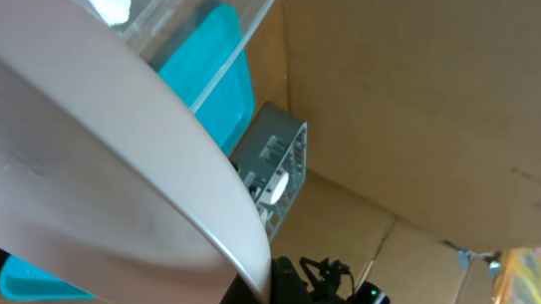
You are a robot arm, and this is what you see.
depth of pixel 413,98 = 628 millimetres.
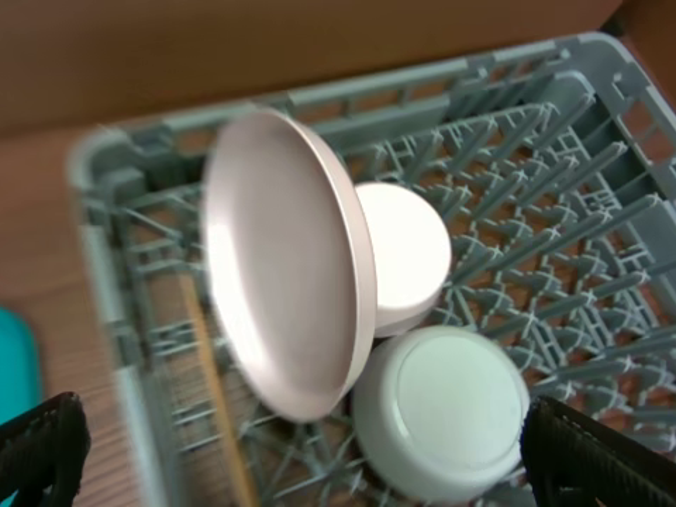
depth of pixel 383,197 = 337 millimetres.
